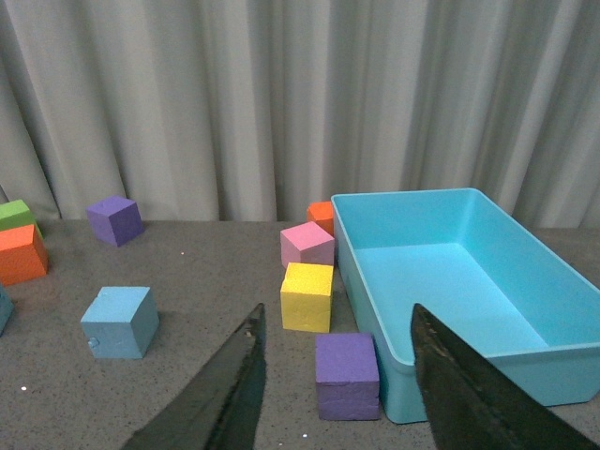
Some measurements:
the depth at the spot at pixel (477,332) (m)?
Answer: 0.462
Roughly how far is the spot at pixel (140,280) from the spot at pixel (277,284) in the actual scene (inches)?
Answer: 8.2
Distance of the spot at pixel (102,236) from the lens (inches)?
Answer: 25.5
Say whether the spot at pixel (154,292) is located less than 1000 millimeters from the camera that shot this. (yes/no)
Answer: yes
